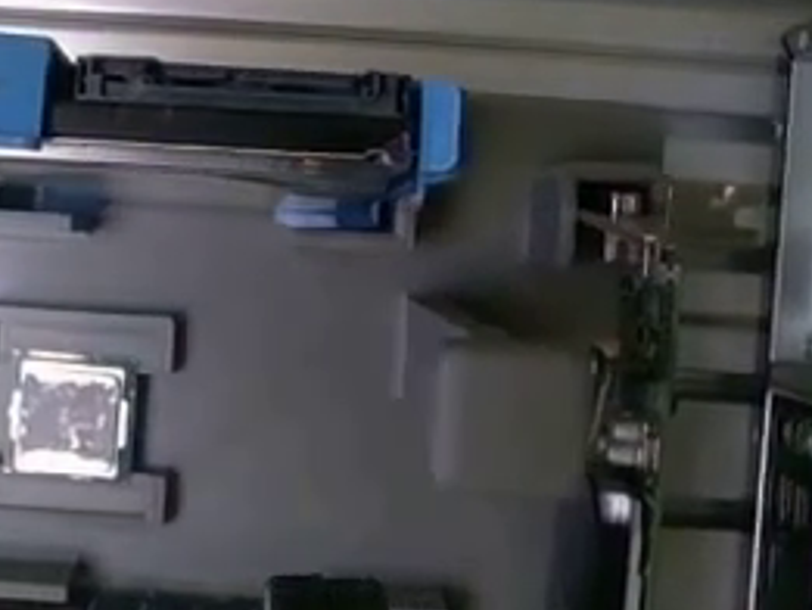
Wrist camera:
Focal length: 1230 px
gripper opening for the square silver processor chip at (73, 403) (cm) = 3.5
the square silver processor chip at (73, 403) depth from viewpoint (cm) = 35.9
